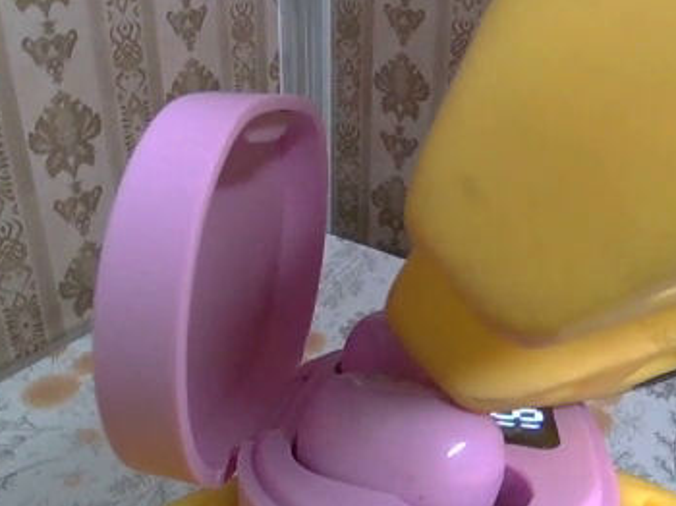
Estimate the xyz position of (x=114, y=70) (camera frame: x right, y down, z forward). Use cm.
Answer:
(-19.0, -15.7, 66.3)

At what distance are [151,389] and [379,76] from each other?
76.4 cm

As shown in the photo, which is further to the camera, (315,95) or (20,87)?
(315,95)

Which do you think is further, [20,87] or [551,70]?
[20,87]

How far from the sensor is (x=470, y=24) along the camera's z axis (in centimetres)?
71.0

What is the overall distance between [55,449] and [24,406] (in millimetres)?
59

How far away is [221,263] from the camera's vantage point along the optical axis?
0.09 m

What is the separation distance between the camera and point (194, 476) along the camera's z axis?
0.231ft

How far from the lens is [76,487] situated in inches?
20.14

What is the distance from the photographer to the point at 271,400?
95 mm

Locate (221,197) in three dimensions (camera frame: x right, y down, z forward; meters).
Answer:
(-0.013, -0.006, 0.088)

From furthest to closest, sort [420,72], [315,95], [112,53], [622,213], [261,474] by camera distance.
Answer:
[315,95] > [420,72] > [112,53] > [261,474] > [622,213]

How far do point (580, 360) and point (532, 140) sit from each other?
27 millimetres

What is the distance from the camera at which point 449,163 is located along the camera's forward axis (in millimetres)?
53

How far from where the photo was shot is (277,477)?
0.227 feet

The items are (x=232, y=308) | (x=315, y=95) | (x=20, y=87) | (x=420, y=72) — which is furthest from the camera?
(x=315, y=95)

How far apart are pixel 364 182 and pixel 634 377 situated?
2.604 ft

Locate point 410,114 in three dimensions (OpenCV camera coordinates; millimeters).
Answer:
(78, -146, 792)

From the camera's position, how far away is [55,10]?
604 millimetres

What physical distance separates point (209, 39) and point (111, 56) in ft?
0.37

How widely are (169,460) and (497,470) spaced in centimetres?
3.0

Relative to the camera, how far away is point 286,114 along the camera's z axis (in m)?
0.09

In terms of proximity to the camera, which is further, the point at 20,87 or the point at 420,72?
the point at 420,72
